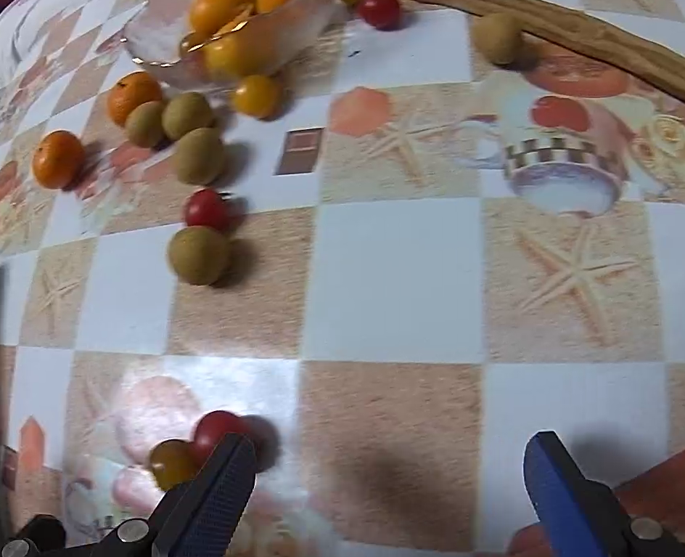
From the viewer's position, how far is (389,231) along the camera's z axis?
0.168 meters

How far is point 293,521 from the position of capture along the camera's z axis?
14.0 centimetres

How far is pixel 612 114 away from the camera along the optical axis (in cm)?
15.8

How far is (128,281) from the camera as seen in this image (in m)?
0.203

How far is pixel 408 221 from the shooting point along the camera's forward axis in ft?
0.550

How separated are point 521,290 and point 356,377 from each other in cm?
6.5

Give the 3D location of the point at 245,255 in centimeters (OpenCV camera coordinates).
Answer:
(-4.1, -1.0, 18.5)

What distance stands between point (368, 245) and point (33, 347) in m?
0.205

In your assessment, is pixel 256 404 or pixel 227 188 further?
pixel 227 188

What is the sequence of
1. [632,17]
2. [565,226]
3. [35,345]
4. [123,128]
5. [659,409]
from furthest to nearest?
[123,128], [35,345], [632,17], [565,226], [659,409]

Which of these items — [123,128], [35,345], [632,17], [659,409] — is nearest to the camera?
[659,409]

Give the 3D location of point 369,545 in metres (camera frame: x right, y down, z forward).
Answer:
(0.007, 0.089, 0.130)

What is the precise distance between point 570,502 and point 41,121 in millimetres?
437

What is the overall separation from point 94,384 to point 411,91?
0.665ft

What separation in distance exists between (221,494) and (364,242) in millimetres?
107

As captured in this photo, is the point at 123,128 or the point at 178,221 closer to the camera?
the point at 178,221

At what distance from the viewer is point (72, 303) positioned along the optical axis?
0.213m

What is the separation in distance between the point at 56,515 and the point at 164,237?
0.513 ft

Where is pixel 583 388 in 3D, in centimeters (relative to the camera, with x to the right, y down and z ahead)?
(7.8, 3.5, 12.7)

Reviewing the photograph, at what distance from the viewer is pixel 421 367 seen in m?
0.147

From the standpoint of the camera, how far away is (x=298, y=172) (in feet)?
0.630

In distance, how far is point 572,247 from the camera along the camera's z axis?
0.145 m

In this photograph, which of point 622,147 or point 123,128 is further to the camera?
point 123,128
